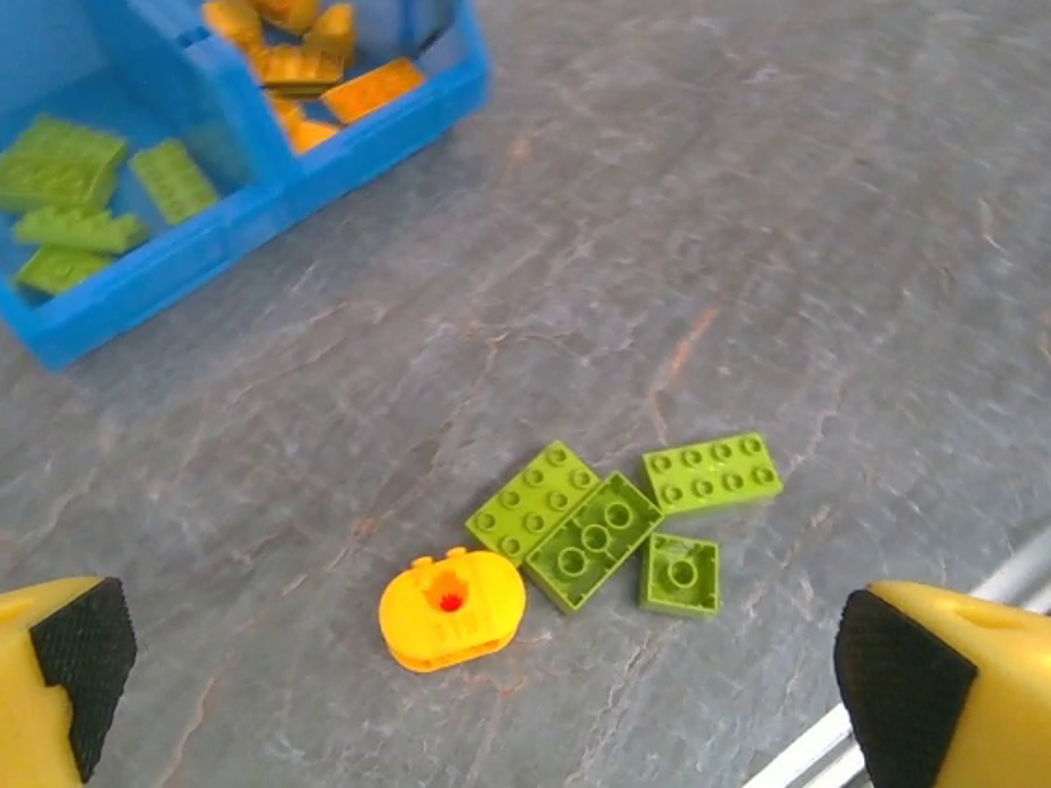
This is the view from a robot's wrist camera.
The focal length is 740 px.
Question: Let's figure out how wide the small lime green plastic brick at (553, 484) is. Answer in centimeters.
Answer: about 3.1cm

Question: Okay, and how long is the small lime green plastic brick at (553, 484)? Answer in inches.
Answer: about 2.4in

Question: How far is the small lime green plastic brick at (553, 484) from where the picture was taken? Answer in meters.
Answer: about 0.356m

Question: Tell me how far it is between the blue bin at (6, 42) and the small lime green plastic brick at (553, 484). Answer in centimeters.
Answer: about 44.6cm

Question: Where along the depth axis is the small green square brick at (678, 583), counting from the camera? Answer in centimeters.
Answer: about 33.2cm

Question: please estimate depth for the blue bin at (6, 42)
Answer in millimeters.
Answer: about 470mm

